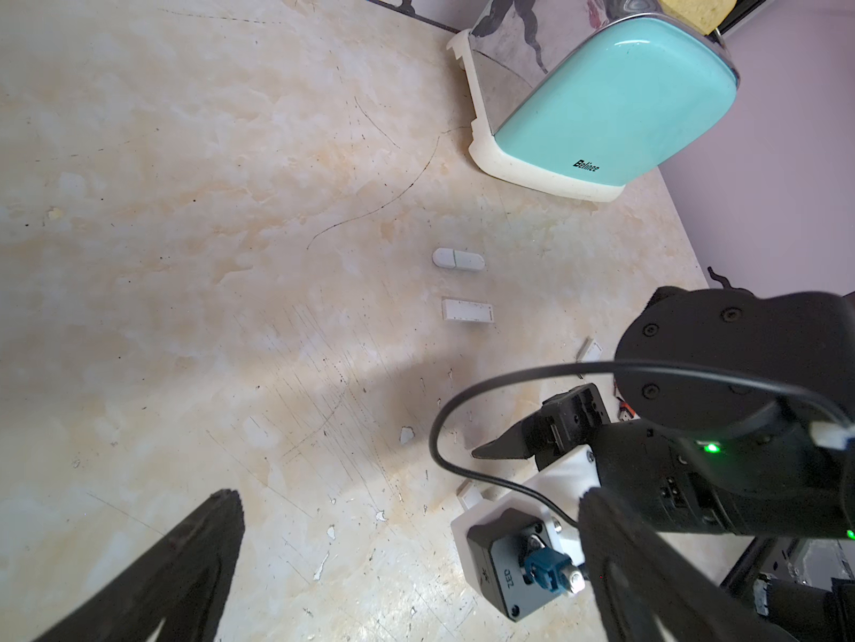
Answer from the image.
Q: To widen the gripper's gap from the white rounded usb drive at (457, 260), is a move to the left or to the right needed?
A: left
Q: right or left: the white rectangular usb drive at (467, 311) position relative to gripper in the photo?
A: right
